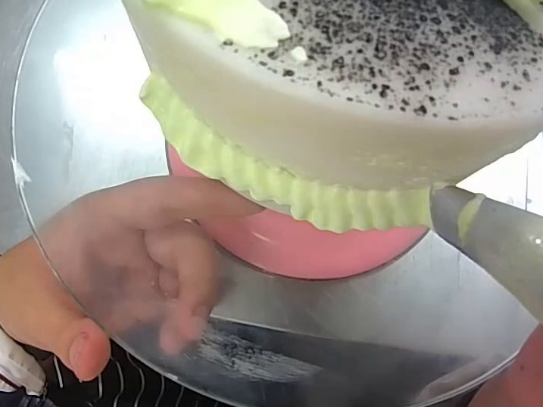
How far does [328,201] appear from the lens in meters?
0.126

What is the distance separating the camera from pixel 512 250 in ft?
0.338

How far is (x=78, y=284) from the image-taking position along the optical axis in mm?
196

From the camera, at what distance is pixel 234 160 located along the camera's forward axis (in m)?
0.124

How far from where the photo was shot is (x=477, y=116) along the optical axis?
78 mm

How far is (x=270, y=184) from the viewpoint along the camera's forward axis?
125 millimetres

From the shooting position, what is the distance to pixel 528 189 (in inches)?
11.34

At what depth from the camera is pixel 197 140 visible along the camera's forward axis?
123mm
